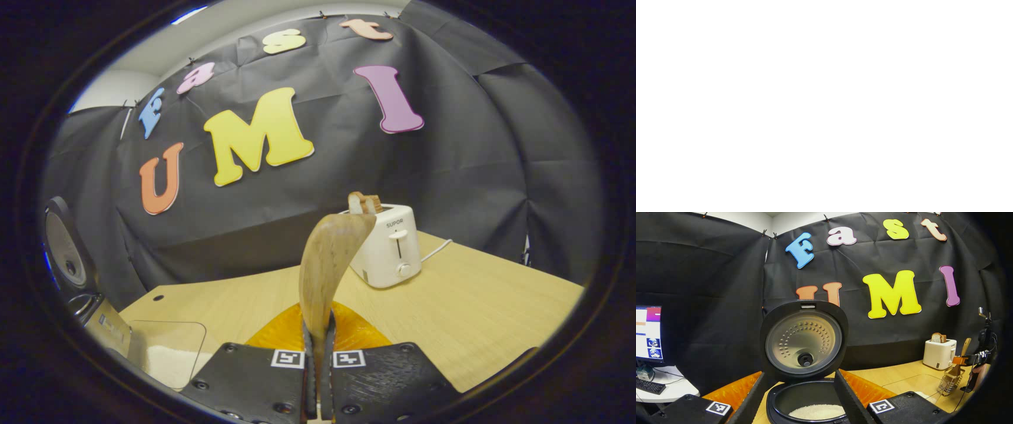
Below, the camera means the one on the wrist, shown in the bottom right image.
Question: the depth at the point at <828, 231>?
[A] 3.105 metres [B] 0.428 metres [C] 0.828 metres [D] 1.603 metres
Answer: C

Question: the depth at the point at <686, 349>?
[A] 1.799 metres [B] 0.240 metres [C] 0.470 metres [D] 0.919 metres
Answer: C

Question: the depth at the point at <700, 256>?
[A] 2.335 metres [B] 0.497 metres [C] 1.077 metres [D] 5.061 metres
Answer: B

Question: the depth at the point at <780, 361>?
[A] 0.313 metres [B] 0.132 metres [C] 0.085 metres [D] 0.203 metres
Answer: A

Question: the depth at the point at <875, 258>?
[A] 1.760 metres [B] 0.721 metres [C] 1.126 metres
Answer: B

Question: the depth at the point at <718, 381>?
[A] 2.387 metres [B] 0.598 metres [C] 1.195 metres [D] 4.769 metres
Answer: B

